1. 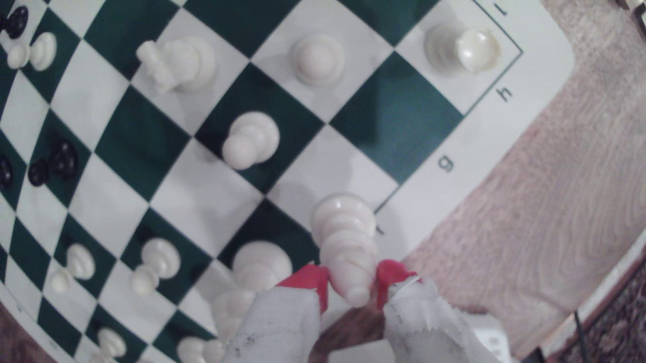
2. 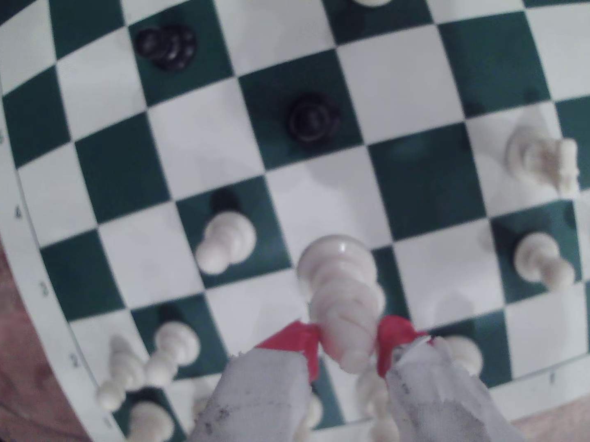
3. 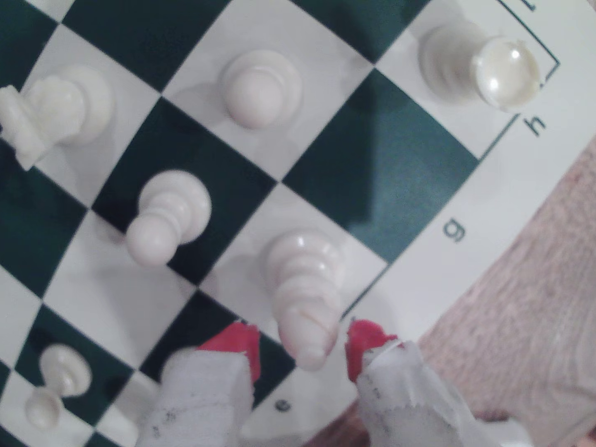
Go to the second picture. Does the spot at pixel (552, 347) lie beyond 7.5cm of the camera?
yep
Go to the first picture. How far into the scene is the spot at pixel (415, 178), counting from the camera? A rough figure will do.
about 16cm
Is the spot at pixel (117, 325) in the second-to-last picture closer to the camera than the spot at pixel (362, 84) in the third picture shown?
nope
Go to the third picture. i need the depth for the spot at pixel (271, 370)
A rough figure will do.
about 15cm
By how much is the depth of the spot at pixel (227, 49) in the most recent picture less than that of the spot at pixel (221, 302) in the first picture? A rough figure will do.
5cm
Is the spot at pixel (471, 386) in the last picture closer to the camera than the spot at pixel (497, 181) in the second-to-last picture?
yep
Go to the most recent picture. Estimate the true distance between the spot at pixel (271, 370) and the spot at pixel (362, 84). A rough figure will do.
about 9cm
